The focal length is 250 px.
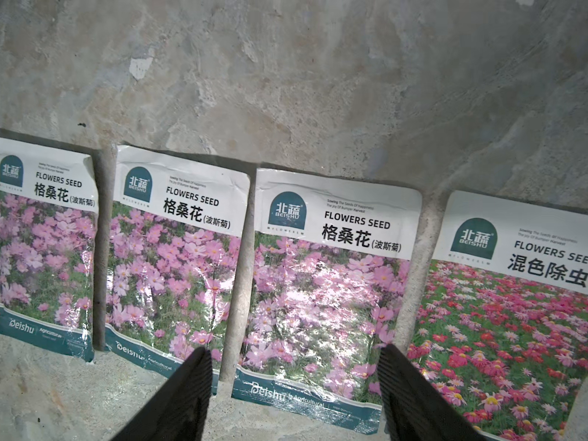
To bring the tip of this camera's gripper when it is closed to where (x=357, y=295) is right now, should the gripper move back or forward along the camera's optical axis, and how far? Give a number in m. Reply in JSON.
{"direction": "forward", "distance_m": 0.083}

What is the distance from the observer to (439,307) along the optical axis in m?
0.173

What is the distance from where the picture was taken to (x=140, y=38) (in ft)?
0.576

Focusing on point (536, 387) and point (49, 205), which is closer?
point (536, 387)

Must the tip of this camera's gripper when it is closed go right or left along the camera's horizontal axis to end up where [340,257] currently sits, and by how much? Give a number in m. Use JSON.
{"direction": "right", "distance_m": 0.035}

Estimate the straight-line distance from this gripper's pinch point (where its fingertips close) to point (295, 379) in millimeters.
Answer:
123

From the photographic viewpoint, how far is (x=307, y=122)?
0.550 feet

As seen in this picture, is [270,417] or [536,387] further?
[270,417]

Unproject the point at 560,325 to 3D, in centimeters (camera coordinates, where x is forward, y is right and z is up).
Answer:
(16.2, 17.1, -6.3)

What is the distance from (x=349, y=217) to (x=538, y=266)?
120 millimetres

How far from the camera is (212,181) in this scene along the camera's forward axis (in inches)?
7.01

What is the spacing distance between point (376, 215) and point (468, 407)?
0.468ft

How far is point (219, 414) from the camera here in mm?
216

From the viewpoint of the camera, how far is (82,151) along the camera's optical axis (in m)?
0.197

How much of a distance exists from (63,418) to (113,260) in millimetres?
184

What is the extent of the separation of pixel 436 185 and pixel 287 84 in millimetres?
116

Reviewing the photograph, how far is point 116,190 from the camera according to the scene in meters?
0.193

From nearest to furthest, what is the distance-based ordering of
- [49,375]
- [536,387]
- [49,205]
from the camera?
[536,387]
[49,205]
[49,375]

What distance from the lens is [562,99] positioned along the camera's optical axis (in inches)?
5.67

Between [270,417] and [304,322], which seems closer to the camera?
[304,322]

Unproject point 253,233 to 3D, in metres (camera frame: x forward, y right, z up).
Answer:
(0.186, -0.031, -0.009)

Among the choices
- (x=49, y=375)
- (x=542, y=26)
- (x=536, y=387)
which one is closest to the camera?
(x=542, y=26)

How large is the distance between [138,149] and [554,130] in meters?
0.275

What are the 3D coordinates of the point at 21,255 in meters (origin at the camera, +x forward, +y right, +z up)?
(0.215, -0.242, -0.029)

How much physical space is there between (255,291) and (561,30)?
23.8 centimetres

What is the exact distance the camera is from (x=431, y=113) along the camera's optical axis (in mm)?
156

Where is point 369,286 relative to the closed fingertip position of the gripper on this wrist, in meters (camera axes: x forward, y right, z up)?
(0.081, 0.054, 0.006)
